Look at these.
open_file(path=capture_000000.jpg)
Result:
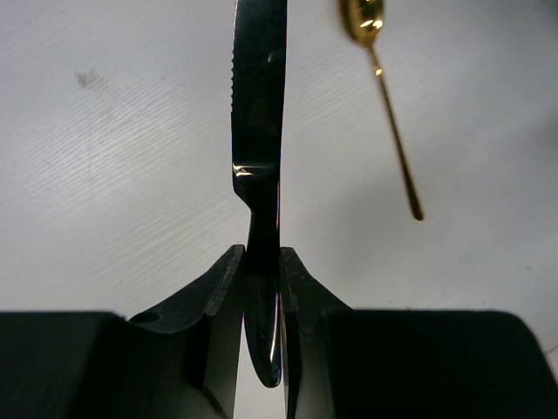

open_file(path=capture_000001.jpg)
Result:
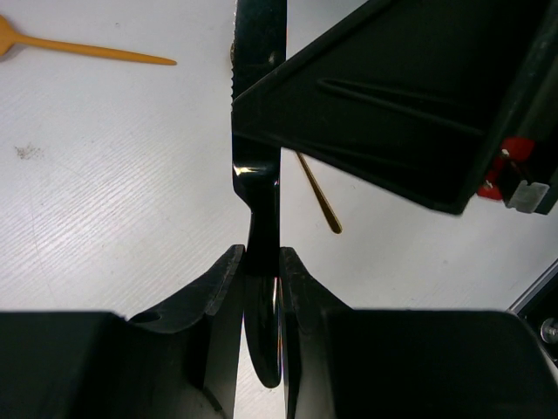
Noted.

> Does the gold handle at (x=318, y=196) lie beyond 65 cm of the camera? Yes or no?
no
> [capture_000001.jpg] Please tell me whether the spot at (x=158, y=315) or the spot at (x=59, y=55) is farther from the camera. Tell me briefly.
Probably the spot at (x=59, y=55).
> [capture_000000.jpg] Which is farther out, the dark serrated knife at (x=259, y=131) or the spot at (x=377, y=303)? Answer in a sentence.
It would be the spot at (x=377, y=303).
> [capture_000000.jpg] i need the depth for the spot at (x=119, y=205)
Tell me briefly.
27.4 cm, roughly.
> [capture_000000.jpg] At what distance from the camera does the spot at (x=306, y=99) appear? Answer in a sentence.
The camera is 27.5 cm from the spot at (x=306, y=99).
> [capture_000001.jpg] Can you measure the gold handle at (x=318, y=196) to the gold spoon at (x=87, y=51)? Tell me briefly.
approx 24.8 cm
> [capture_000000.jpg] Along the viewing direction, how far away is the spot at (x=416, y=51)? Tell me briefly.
Roughly 27.8 cm from the viewpoint.
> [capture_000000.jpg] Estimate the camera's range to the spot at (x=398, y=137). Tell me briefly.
Roughly 28.9 cm from the viewpoint.
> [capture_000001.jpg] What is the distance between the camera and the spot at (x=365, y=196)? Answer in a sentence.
It's 34.7 cm away.
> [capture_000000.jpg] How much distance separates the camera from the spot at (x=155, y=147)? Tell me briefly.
26.9 cm.
